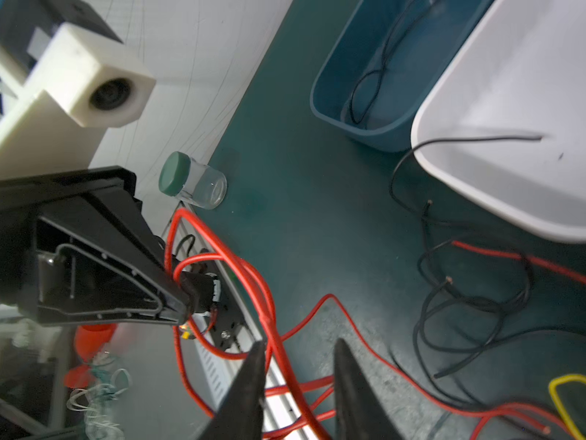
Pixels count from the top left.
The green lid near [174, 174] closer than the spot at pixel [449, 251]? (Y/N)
N
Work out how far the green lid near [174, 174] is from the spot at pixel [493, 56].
Approx. 0.475 metres
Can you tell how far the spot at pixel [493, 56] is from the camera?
Approx. 0.222 metres
